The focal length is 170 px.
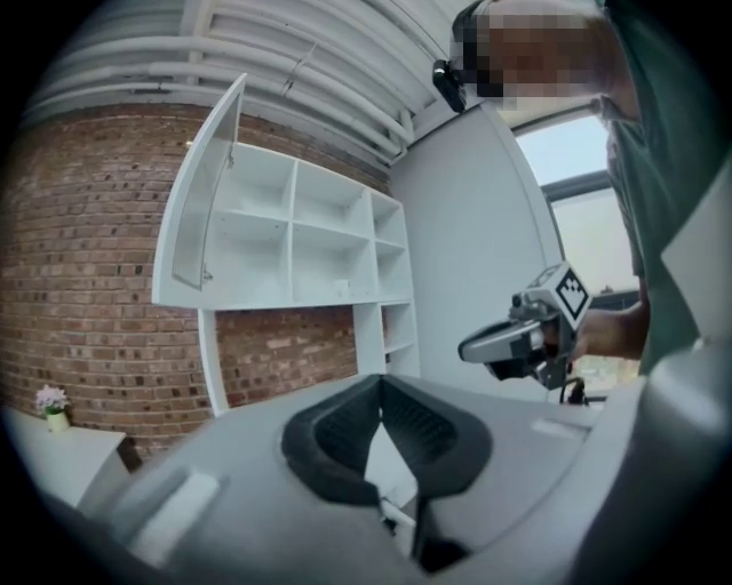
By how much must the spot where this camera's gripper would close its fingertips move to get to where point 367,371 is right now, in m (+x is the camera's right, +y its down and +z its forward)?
(-0.041, 0.397, 0.788)

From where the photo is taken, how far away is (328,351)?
0.95 metres

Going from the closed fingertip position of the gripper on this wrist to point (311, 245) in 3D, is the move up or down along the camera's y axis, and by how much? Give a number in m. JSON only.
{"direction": "up", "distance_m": 0.290}

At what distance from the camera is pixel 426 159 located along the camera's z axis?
4.110 ft

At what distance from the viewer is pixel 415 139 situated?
123.3 cm

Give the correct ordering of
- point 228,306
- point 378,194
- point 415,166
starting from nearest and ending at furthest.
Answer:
1. point 228,306
2. point 378,194
3. point 415,166

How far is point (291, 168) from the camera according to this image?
2.142 feet

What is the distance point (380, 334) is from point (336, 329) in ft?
1.02

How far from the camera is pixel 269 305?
0.52 m

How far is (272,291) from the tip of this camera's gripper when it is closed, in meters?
0.79

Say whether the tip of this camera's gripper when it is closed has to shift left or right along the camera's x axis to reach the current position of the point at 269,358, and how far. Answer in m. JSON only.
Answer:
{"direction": "left", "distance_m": 0.515}

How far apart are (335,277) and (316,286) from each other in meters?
0.13

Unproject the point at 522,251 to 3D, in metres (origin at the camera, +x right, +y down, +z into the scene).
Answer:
(0.870, -0.227, 0.818)

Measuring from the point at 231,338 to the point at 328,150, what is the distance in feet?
4.69

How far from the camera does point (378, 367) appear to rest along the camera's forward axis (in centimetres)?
83.4

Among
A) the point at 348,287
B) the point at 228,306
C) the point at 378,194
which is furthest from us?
the point at 378,194

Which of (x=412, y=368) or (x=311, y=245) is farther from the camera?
(x=412, y=368)

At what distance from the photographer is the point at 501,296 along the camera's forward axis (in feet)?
2.99

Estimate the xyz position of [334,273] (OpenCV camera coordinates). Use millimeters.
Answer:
(-223, -96, 965)

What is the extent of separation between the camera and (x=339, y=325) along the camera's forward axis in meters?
1.02

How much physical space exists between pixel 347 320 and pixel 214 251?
2.561 feet

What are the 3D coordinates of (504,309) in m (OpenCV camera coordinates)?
(0.793, 0.113, 0.896)

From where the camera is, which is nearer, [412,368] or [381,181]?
[412,368]

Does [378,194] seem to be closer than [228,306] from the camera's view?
No

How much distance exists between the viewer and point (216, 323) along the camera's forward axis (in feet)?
1.96

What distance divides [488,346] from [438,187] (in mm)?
1393

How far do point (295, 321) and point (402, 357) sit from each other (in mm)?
675
